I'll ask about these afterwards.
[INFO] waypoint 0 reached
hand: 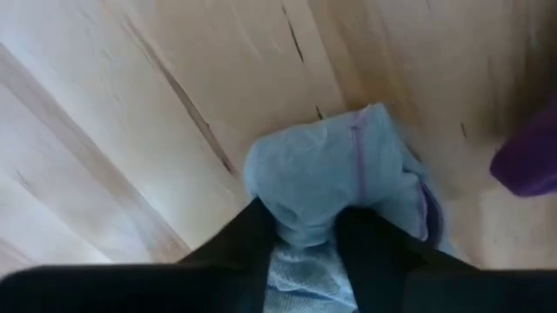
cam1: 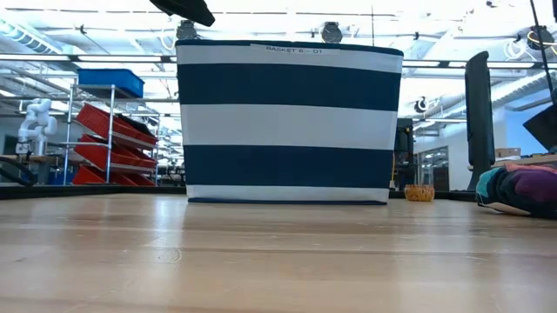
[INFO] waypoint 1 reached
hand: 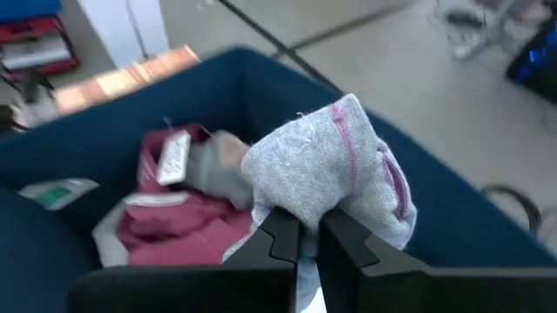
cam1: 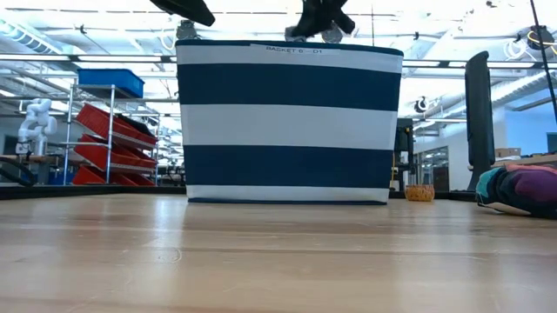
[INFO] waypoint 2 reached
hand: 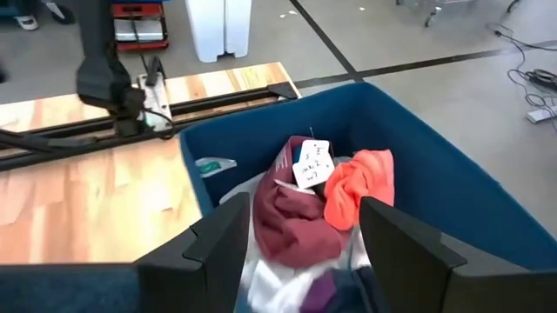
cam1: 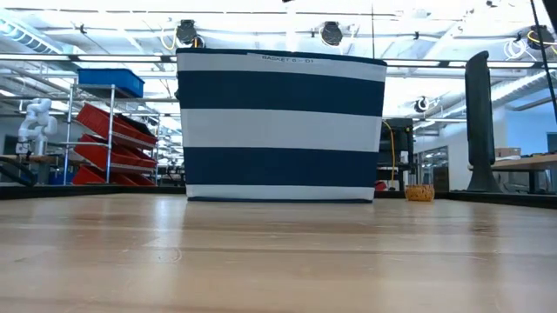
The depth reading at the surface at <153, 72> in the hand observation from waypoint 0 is 0.076 m.
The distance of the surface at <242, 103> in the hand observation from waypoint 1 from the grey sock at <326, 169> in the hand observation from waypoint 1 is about 0.259 m.
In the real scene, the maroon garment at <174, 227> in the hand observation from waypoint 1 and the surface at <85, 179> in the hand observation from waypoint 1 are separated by 0.114 m, point to point.
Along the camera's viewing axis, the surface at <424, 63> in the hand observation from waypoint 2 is 2.130 m out.
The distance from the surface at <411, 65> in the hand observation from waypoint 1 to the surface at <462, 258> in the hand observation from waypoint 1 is 1.953 m.
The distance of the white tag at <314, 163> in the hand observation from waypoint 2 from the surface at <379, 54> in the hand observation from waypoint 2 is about 2.076 m.
